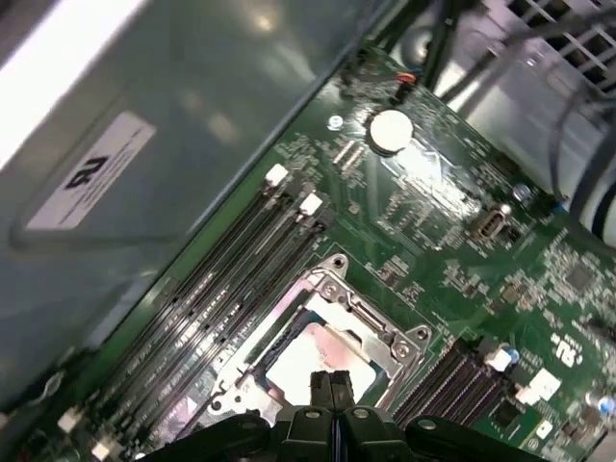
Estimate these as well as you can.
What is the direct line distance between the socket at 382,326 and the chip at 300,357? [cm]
roughly 4.3 cm
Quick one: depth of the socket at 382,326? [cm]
roughly 18.8 cm
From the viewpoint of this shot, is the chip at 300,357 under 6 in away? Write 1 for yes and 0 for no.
0
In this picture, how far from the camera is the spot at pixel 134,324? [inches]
roughly 7.5 in
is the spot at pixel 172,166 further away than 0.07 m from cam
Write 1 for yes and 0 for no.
1
